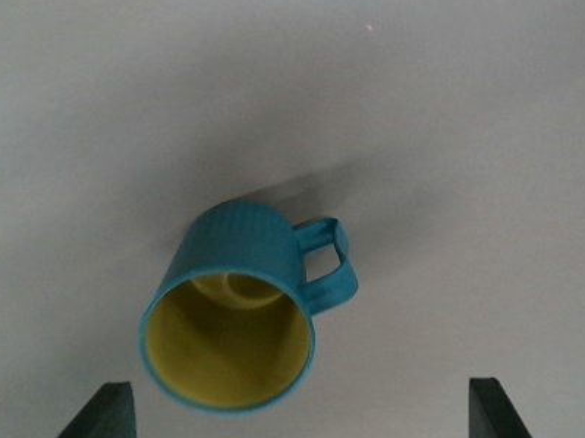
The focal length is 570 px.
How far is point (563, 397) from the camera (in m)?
0.408
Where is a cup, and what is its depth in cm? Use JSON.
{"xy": [226, 324], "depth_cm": 34.2}
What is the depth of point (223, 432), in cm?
39.9
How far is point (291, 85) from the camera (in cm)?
31.9
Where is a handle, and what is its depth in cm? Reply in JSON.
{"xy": [337, 287], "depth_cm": 28.9}
